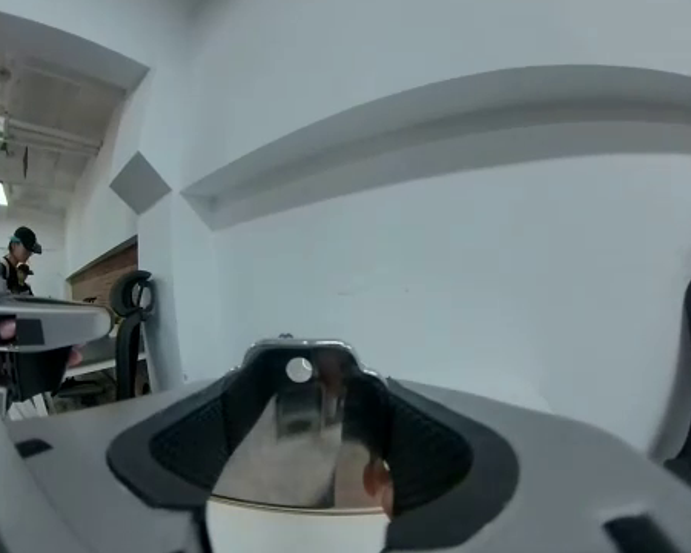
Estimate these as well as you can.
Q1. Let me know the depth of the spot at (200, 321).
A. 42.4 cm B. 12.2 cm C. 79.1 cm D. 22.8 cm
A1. C

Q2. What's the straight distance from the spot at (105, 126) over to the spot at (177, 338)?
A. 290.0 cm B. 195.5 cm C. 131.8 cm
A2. A

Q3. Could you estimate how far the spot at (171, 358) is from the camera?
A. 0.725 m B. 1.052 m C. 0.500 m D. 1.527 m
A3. A

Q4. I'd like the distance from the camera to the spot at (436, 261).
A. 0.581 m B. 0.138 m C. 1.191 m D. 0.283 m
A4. A

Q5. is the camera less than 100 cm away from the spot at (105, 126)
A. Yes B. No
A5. B

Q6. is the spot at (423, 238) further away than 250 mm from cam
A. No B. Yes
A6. B

